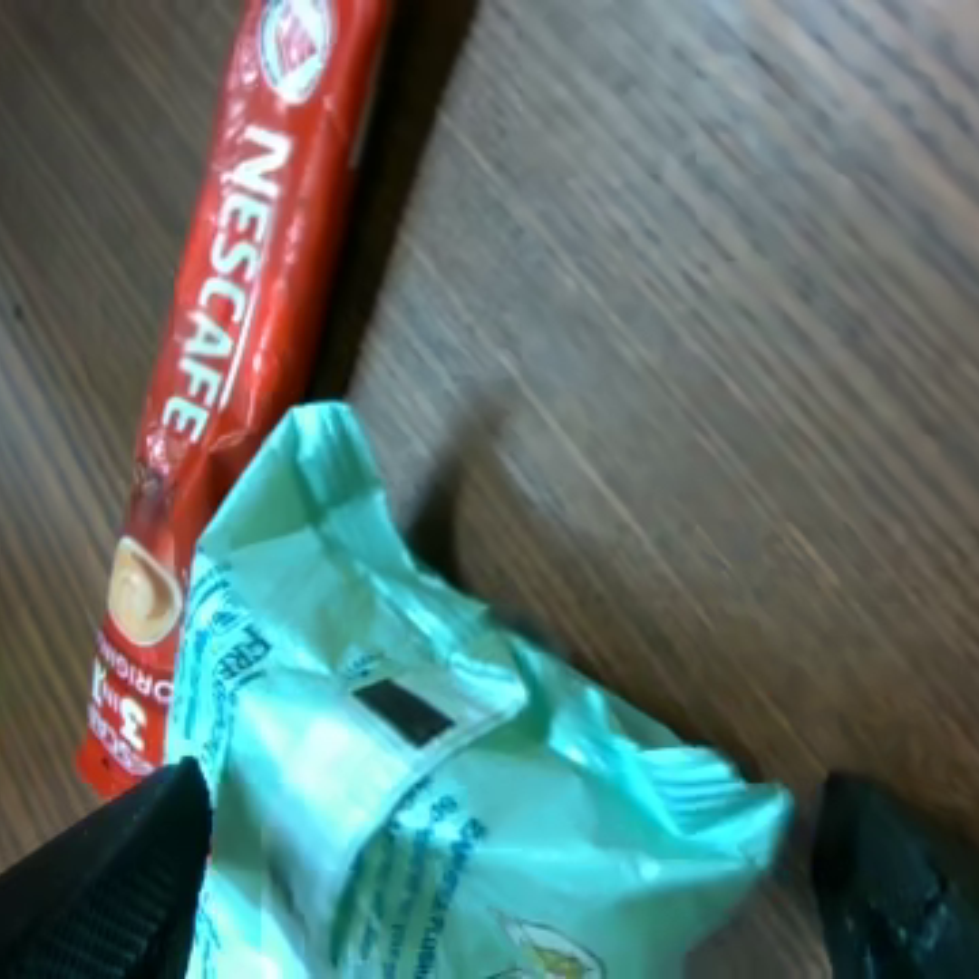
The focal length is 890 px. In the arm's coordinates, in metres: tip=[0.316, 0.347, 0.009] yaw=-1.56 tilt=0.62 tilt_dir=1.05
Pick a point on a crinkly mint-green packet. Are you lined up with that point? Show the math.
Crinkly mint-green packet: pixel (466, 789)
Spot straight below the gripper: (512, 810)
Gap right in the image ~ 0.001 m
Gap up in the image ~ 0.007 m
Image right, in the arm's axes = (cos(yaw), sin(yaw)) = (cos(-1.56), sin(-1.56)) = (0.011, -1.000)
Image up, in the arm's axes = (-sin(yaw), cos(yaw)) = (1.000, 0.011)
Move = gap right * image right + gap up * image up = 0.001 * (0.011, -1.000) + 0.007 * (1.000, 0.011) = (0.007, -0.001) m
Target = tip + move = (0.316, 0.347) + (0.007, -0.001) = (0.323, 0.346) m
Distance to move = sqrt(0.007**2 + (-0.001)**2) = 0.007 m
Lined up (within 0.02 m)? 0.007 < 0.02, so yes
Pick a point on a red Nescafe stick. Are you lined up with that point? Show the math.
Red Nescafe stick: pixel (240, 354)
Spot straight below the gripper: (512, 810)
Gap right in the image ~ -0.052 m
Gap up in the image ~ 0.049 m
Image right, in the arm's axes = (cos(yaw), sin(yaw)) = (cos(-1.56), sin(-1.56)) = (0.011, -1.000)
Image up, in the arm's axes = (-sin(yaw), cos(yaw)) = (1.000, 0.011)
Move = gap right * image right + gap up * image up = -0.052 * (0.011, -1.000) + 0.049 * (1.000, 0.011) = (0.048, 0.053) m
Target = tip + move = (0.316, 0.347) + (0.048, 0.053) = (0.364, 0.400) m
Distance to move = sqrt(0.048**2 + 0.053**2) = 0.072 m
Lined up (within 0.02 m)? 0.072 >= 0.02, so no
